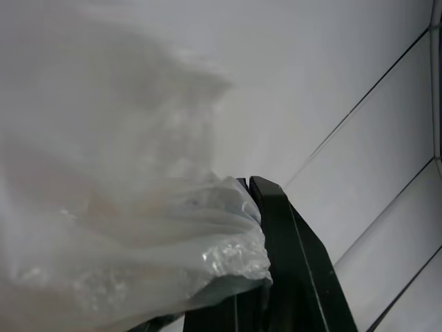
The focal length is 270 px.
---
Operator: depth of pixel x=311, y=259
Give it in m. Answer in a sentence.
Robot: From where the picture was taken, pixel x=311, y=259 is about 0.061 m away.
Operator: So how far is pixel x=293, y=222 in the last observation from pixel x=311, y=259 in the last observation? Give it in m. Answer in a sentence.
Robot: Pixel x=293, y=222 in the last observation and pixel x=311, y=259 in the last observation are 0.011 m apart.
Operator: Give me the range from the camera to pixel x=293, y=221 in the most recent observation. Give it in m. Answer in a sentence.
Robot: Pixel x=293, y=221 in the most recent observation sits 0.070 m from the camera.
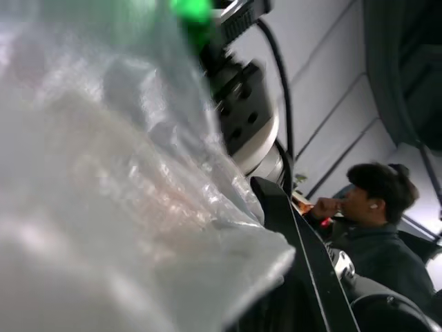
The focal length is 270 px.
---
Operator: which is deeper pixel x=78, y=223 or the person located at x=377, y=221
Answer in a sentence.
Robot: Of pixel x=78, y=223 and the person located at x=377, y=221, the one with the larger depth is the person located at x=377, y=221.
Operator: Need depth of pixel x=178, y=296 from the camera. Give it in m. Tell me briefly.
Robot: The distance between the lens and pixel x=178, y=296 is 0.055 m.
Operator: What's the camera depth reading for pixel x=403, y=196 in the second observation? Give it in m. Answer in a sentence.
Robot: The camera is separated from pixel x=403, y=196 in the second observation by 0.914 m.
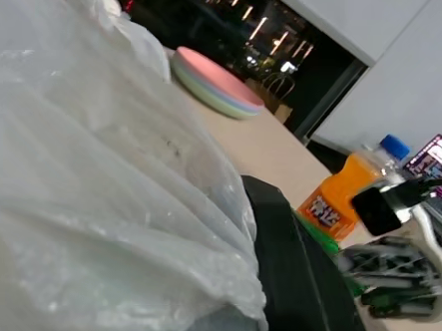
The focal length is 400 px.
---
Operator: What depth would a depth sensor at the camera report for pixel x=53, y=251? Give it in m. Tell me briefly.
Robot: The distance between the lens and pixel x=53, y=251 is 0.060 m.
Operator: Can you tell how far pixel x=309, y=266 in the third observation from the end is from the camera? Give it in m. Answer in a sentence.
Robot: The distance between the lens and pixel x=309, y=266 in the third observation from the end is 0.060 m.
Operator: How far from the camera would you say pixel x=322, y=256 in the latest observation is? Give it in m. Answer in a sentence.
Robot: Pixel x=322, y=256 in the latest observation is at a depth of 0.066 m.
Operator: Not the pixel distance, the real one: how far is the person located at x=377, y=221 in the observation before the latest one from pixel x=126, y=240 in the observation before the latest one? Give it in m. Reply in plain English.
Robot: Straight-line distance, the person located at x=377, y=221 in the observation before the latest one to pixel x=126, y=240 in the observation before the latest one: 1.045 m.
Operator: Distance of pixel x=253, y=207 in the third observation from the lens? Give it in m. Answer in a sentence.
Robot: Pixel x=253, y=207 in the third observation sits 0.072 m from the camera.
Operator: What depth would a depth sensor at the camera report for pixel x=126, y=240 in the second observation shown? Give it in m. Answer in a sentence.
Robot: The camera is separated from pixel x=126, y=240 in the second observation shown by 0.063 m.
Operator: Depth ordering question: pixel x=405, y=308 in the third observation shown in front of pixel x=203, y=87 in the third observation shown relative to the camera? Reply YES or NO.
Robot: YES
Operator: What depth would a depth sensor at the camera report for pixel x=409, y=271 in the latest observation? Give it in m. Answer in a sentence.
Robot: The photo places pixel x=409, y=271 in the latest observation at a depth of 0.323 m.
